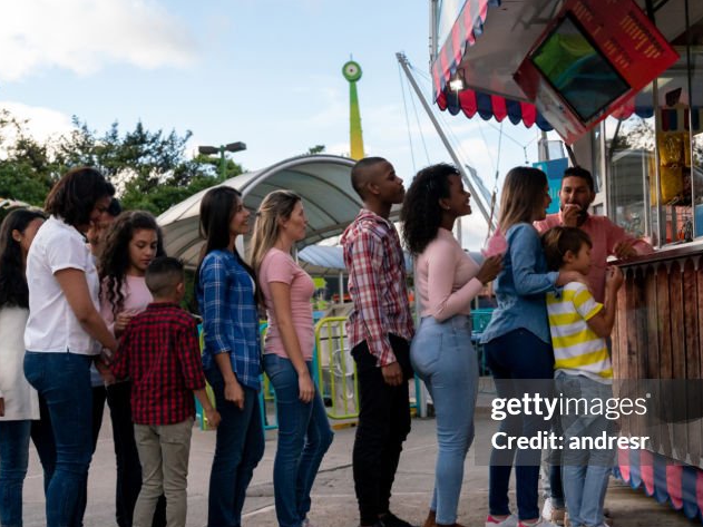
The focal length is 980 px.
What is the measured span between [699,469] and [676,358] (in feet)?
2.03

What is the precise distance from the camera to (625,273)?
630cm

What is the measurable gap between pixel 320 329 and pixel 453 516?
654 cm

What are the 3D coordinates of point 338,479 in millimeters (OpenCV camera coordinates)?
(-103, 1663, 7521)

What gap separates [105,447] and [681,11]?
6.86m

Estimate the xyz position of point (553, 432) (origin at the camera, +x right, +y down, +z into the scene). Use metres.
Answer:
(1.04, 0.87, 5.03)

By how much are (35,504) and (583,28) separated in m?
4.88

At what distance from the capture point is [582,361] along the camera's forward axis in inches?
191

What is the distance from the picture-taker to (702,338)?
5.02 meters

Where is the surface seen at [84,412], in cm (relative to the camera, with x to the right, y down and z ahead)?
(-123, 69, 451)

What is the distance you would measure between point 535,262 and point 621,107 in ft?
8.01

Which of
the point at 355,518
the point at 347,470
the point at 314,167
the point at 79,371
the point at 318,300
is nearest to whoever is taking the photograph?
the point at 79,371

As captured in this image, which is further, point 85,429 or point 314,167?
point 314,167

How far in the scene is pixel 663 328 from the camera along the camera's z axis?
5617mm

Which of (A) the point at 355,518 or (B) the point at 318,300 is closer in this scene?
(A) the point at 355,518

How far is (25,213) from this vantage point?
491cm

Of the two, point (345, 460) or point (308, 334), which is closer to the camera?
point (308, 334)

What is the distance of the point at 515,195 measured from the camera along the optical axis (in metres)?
5.04

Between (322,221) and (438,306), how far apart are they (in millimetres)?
13218

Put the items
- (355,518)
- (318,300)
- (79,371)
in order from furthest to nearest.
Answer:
(318,300) > (355,518) > (79,371)

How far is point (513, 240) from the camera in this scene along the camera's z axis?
4.92m

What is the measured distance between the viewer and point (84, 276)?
4.44 m

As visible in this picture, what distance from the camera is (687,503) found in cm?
528
